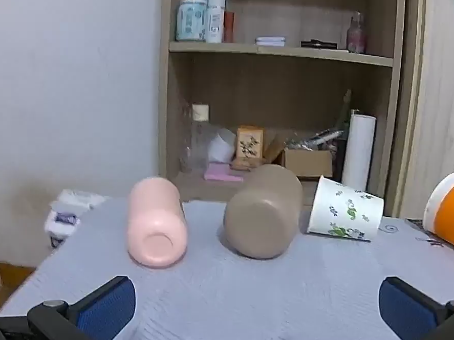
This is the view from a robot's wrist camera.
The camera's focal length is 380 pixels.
Q1. If this photo were mirrored left to right, would the white leaf-print paper cup at (349, 213) end up on the left half?
A1. Yes.

Q2. For a narrow frame that holds only half the photo, right or left, which half should go in so the pink cup at (158, 236) is excluded?
A2. Right.

Q3. To wedge a folded napkin into the gap between the white leaf-print paper cup at (349, 213) and the pink cup at (158, 236), which side of the white leaf-print paper cup at (349, 213) should it go against, from the camera's view: right or left?
A3. Left.

